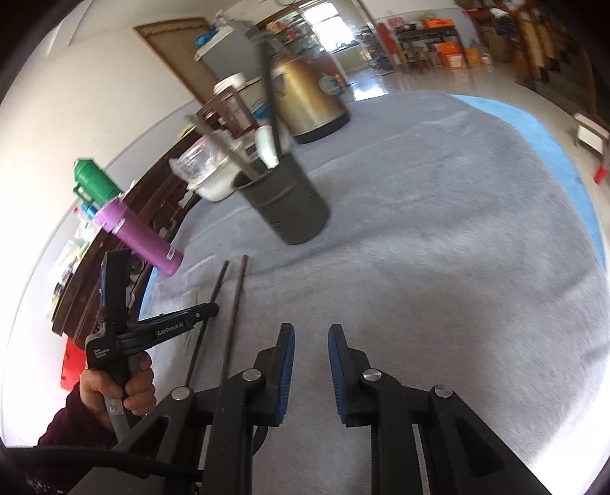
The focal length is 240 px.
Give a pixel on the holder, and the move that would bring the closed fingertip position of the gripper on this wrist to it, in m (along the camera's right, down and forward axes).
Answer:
(290,206), offset (-0.020, -0.103, 0.113)

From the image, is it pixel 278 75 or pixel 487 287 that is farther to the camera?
pixel 278 75

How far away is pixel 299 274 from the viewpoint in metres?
0.252

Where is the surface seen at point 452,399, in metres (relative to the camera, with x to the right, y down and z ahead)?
(0.051, 0.046, 0.061)

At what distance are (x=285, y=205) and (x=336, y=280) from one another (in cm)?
9.5

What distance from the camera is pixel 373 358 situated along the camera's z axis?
16.3cm

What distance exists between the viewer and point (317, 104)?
40.9 centimetres

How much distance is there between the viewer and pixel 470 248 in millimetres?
165

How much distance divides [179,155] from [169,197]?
0.162 metres

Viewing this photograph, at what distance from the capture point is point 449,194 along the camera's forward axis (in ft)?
0.679

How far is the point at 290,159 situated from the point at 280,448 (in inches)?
10.57

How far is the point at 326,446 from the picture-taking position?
0.137m

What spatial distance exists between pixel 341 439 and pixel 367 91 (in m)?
3.647

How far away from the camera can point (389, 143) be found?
1.046 ft

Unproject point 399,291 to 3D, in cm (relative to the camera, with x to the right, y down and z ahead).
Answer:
(7.6, 1.9, 18.4)

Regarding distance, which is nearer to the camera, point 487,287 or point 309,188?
point 487,287

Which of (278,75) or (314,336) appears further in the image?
(278,75)

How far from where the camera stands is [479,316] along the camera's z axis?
5.32 inches
